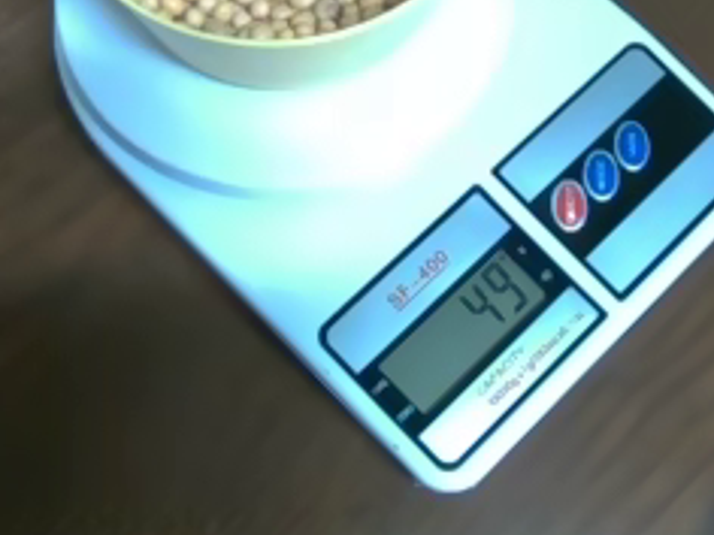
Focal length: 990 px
Input: Tell me how far into the scene the point at (x=189, y=436) sits, measured from the camera. I need it in cm. Round it. Digits only.
Output: 29
Input: Check whether the distance from the camera to the point at (x=113, y=170) exceeds 10 centimeters.
Output: Yes.
Input: I'd like the distance from the camera to the point at (x=264, y=421). I need it in cm. Round it. Digits only.
Output: 29
Input: Please determine how far apart the point at (x=189, y=436) and the point at (x=479, y=216) are. I need it in cm. Round it. Digits only.
Output: 11
